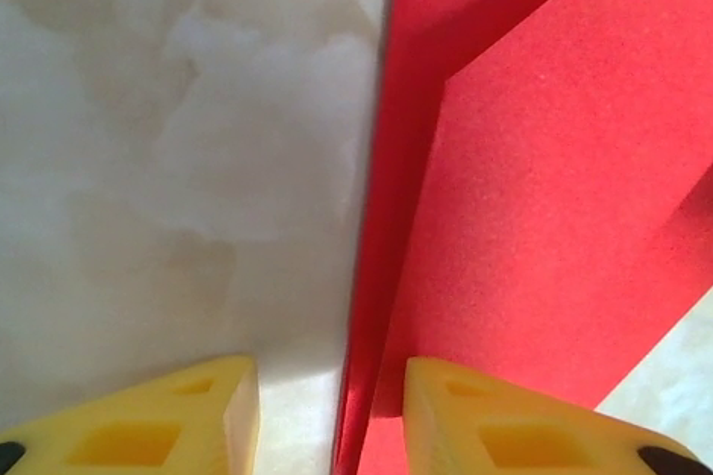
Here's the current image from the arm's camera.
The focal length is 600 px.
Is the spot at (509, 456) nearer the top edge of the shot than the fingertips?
No.

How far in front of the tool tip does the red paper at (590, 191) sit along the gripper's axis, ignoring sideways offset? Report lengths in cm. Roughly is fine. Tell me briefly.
Something like 2 cm.

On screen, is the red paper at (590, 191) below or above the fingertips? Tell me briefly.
In the image, the red paper at (590, 191) is above the fingertips.

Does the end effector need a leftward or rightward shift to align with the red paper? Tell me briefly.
Right.

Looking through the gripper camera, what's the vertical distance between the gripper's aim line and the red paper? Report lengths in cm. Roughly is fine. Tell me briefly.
Shift 2 cm up to line up.

